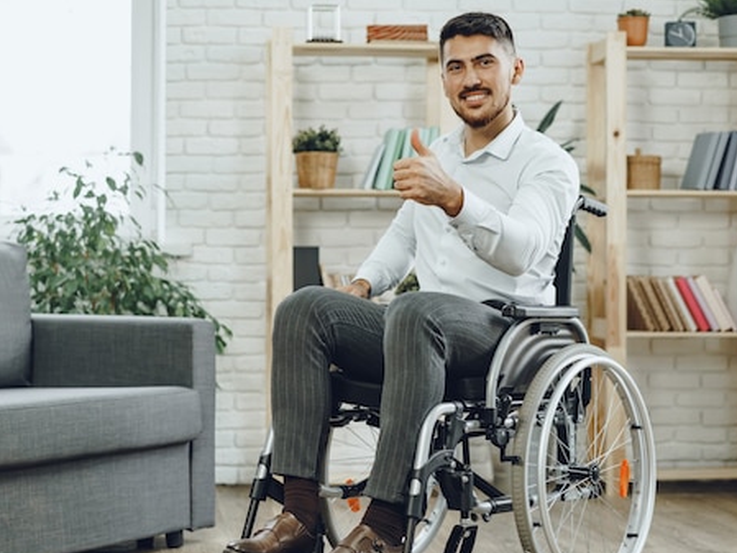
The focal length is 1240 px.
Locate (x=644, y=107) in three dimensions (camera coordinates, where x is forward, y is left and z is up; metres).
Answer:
(4.59, -1.01, 0.62)

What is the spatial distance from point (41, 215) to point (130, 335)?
1.07m

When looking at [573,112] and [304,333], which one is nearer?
[304,333]

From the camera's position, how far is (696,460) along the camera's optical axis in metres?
4.57

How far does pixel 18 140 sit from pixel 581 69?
2.05 m

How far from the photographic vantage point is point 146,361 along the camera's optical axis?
316 centimetres

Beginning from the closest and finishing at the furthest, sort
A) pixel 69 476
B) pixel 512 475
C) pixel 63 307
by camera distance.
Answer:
pixel 512 475, pixel 69 476, pixel 63 307

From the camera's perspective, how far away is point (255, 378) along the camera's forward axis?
14.3 feet

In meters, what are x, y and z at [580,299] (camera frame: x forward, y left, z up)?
(4.55, -0.77, -0.08)

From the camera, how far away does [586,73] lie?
14.8 ft

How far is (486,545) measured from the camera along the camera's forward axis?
3.24m

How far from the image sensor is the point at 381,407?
225 centimetres

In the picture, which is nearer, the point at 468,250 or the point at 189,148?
the point at 468,250

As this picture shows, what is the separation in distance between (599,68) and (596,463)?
2292mm

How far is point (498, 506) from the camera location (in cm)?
234

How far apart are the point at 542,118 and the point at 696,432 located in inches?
50.4

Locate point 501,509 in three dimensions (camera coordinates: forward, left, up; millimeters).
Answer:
(2337, -251, -440)

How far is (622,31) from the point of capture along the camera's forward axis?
428 centimetres

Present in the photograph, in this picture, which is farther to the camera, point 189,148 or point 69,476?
point 189,148

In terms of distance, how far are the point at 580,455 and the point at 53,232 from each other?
2.19 metres

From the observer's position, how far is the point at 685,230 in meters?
4.60

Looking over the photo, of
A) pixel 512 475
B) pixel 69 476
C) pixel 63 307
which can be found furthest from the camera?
pixel 63 307

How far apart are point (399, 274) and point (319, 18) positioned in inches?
68.0
